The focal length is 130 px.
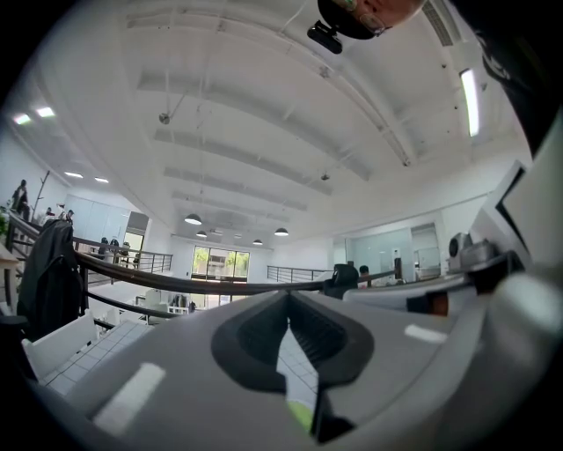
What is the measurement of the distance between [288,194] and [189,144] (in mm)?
3112

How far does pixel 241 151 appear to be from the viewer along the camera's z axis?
2.72m

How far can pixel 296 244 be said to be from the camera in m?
5.38

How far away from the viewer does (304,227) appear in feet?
16.38

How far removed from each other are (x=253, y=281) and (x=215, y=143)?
5001mm

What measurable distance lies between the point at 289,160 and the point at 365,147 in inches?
67.69

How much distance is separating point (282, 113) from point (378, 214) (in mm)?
3127

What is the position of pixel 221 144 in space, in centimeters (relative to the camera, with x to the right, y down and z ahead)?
(-137.5, -180.6, 248.8)

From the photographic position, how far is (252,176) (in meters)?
3.52

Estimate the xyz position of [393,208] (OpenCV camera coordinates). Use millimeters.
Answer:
(2673, -435, 2684)

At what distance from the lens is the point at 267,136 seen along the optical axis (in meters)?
2.35

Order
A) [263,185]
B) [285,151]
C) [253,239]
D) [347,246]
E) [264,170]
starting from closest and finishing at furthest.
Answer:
1. [285,151]
2. [264,170]
3. [263,185]
4. [347,246]
5. [253,239]

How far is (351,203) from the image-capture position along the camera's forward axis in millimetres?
3705

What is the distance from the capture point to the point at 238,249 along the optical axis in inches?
218.83

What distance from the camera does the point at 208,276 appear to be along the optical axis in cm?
477.4

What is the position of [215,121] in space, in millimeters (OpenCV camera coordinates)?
(-1293, -1962, 1954)

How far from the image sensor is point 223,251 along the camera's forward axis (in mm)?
5303

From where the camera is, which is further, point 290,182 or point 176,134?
point 290,182

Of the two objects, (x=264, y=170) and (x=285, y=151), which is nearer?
(x=285, y=151)

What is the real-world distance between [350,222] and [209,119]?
4.15 m

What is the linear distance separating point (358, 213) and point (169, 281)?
4.02 metres

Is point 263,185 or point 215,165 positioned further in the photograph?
point 263,185

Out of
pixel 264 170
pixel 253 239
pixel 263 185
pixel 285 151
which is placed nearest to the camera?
pixel 285 151
